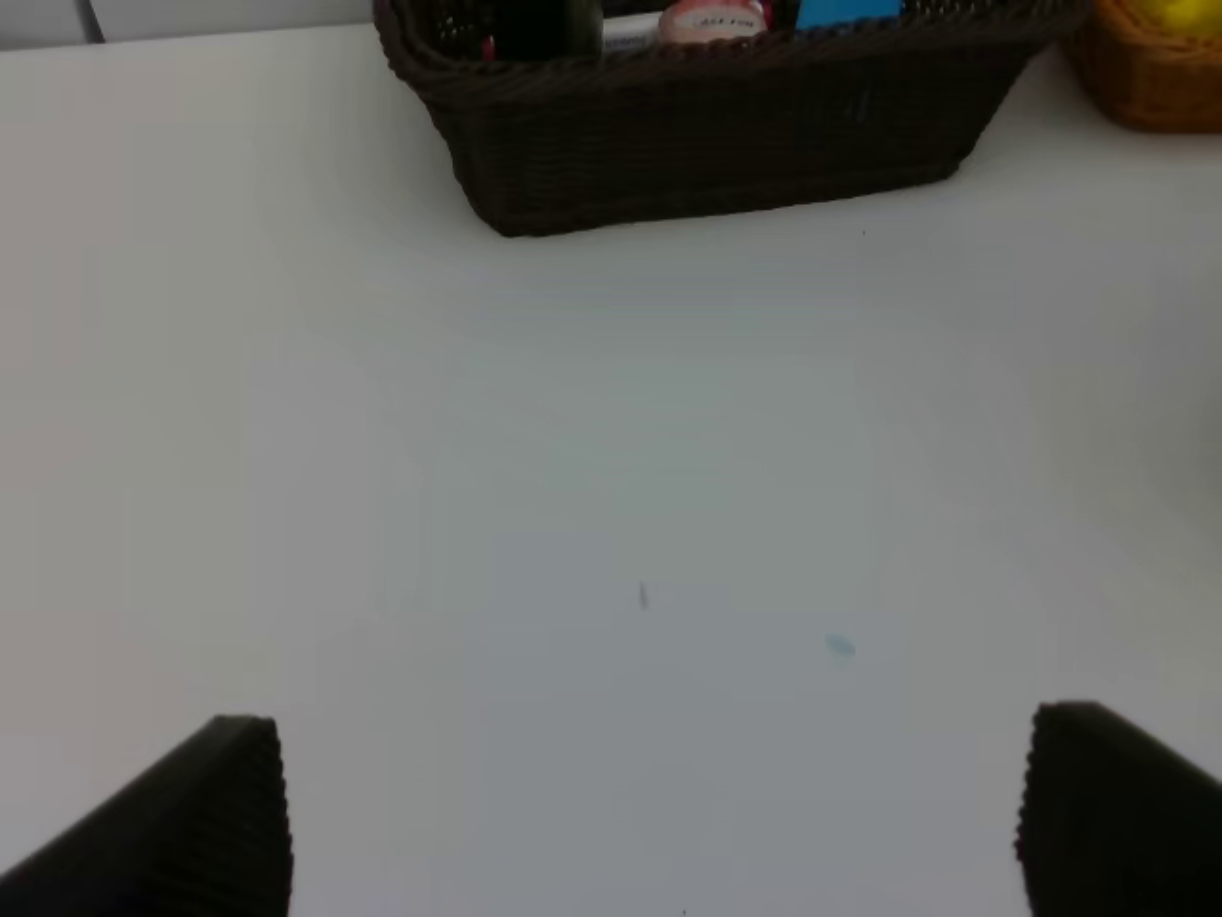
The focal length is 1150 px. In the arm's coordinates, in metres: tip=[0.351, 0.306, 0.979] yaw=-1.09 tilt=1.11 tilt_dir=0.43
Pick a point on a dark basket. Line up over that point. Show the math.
Dark basket: pixel (726, 134)
Where the gripper would land: below the picture
Offset right in the picture ~ 0.058 m
Offset up in the picture ~ 0.360 m
Picture right, in the arm's axes = (cos(yaw), sin(yaw)) = (cos(-1.09), sin(-1.09)) = (0.462, -0.887)
Picture up, in the arm's axes = (-sin(yaw), cos(yaw)) = (0.887, 0.462)
Move = offset right * picture right + offset up * picture up = 0.058 * (0.462, -0.887) + 0.360 * (0.887, 0.462) = (0.346, 0.115) m
Target = tip + move = (0.351, 0.306) + (0.346, 0.115) = (0.697, 0.421) m
Length of the move = sqrt(0.346**2 + 0.115**2) = 0.365 m
Lined up before moving (within 0.02 m)? 0.365 >= 0.02, so no
